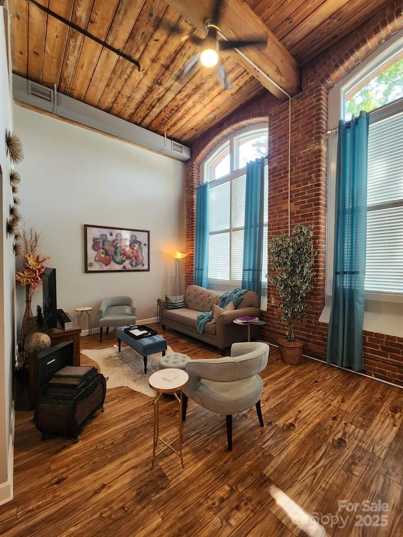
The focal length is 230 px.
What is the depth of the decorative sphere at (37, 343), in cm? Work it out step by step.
Opposite edges: (24, 343), (51, 343)
Actual span ≈ 26.4 cm
Apparent span = 51 - 24 = 27 px
Distance from the camera = focal length · actual span / apparent span = 230 · 26.4 / 27 = 224.9 cm
